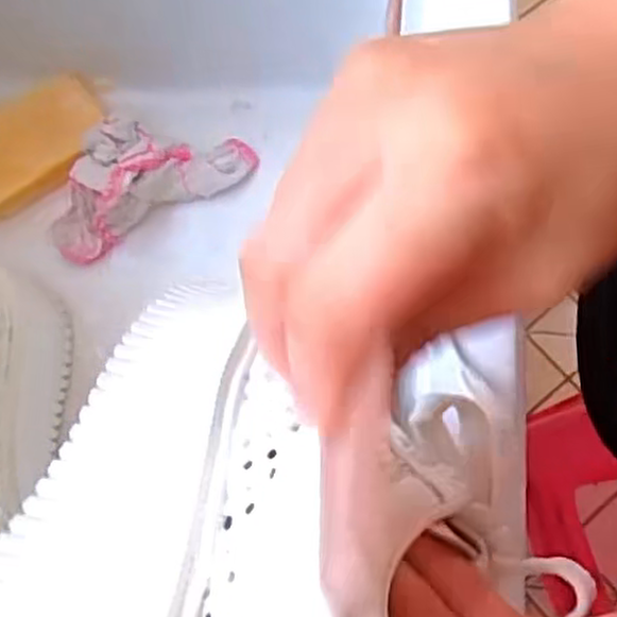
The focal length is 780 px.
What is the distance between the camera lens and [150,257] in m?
0.471

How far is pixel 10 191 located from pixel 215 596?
347mm

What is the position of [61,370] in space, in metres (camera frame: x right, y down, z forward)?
(-0.139, 0.035, 0.448)

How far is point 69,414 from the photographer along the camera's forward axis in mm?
447

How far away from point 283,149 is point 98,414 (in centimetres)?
27.6

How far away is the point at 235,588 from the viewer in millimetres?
184

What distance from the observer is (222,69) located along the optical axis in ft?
1.558

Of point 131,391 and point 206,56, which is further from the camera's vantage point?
point 206,56

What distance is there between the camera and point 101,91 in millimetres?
499

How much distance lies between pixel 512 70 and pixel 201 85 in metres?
0.361

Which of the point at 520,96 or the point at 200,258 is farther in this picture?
the point at 200,258

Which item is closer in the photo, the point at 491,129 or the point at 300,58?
the point at 491,129

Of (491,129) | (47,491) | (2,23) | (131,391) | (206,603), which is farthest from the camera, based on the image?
(2,23)

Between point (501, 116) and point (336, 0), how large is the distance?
1.037 feet

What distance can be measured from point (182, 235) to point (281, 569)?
31.5 centimetres

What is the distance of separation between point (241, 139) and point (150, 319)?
0.235m

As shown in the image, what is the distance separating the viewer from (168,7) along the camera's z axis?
0.442m

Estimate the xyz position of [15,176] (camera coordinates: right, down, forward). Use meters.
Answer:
(-0.172, -0.078, 0.465)

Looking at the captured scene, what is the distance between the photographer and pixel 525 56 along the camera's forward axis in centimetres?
15.5

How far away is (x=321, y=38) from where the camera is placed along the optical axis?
1.495ft

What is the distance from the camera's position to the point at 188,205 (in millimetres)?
470

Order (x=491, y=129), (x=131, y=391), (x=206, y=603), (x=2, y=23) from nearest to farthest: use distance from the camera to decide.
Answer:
(x=491, y=129) < (x=206, y=603) < (x=131, y=391) < (x=2, y=23)

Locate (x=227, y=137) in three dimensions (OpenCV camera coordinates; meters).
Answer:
(-0.051, -0.108, 0.494)
